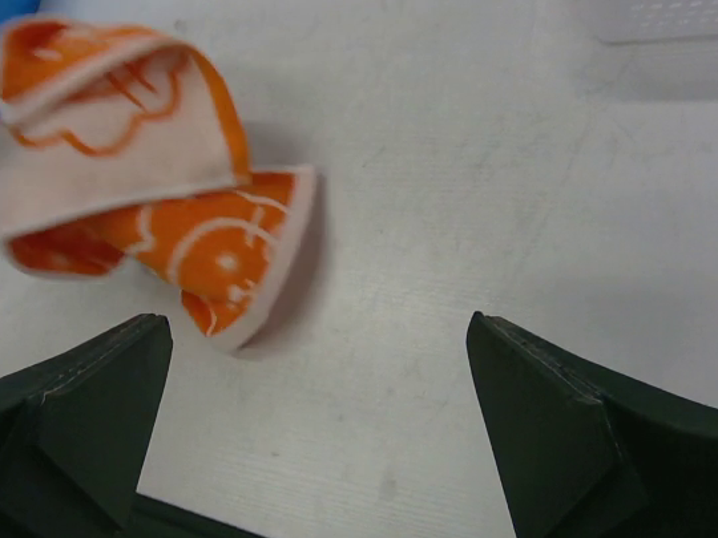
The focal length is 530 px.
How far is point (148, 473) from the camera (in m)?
0.415
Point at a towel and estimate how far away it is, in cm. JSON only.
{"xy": [122, 158], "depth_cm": 34.5}
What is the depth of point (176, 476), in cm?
40.6
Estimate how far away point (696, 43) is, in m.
0.352
